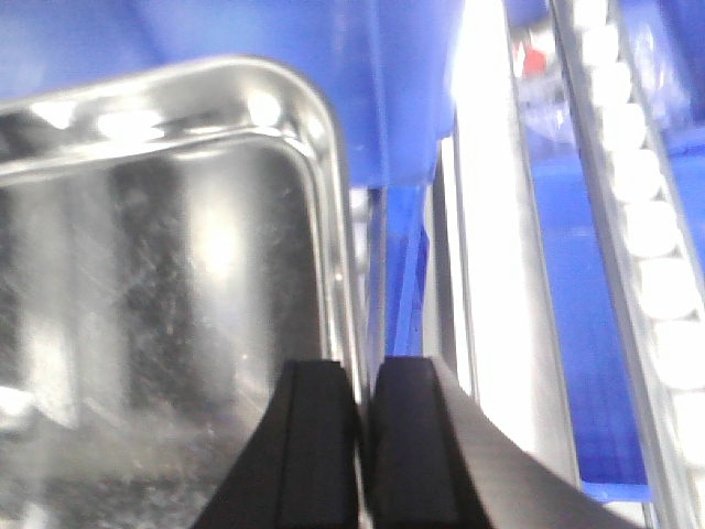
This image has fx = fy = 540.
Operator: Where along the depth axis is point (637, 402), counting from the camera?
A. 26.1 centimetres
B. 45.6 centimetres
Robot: A.
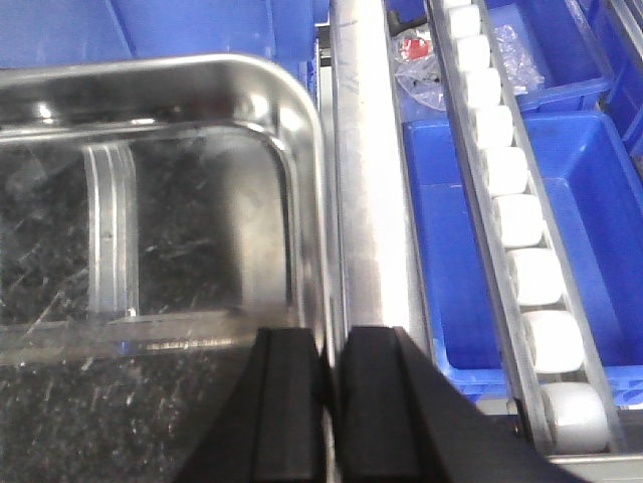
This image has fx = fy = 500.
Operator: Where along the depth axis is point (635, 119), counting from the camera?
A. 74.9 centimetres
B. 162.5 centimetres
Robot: A.
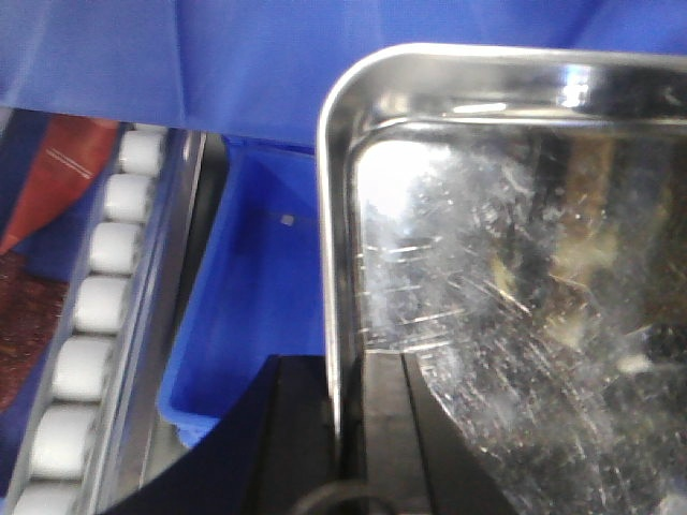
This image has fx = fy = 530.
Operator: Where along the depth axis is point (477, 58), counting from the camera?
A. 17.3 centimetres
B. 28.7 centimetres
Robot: A.
